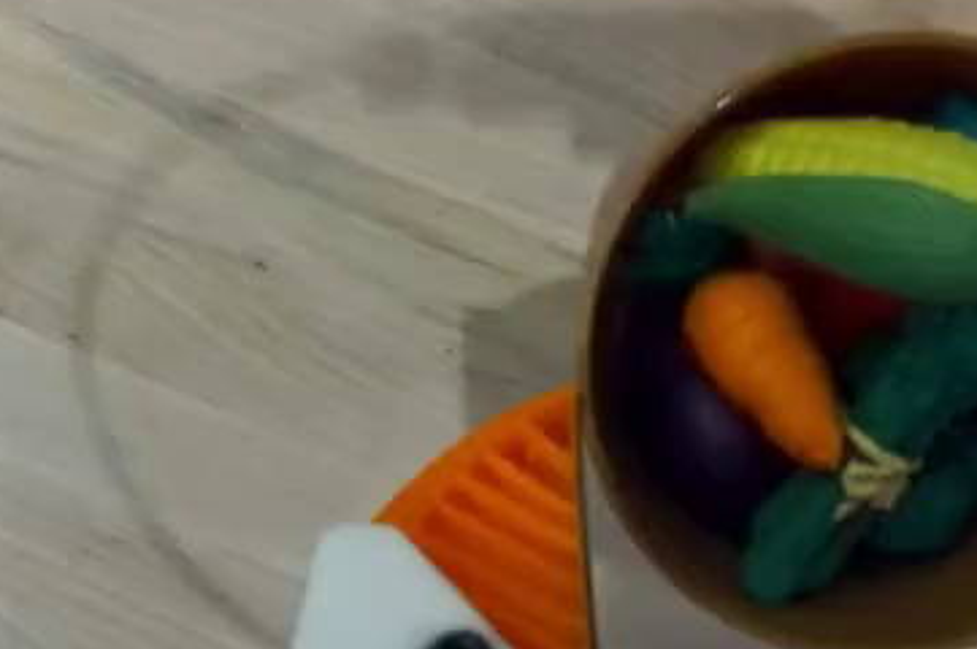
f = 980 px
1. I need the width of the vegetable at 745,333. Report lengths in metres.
around 0.02 metres
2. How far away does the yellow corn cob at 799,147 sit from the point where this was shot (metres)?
around 0.21 metres
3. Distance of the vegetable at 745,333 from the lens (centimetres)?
around 23 centimetres
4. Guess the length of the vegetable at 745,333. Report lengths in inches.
around 2 inches
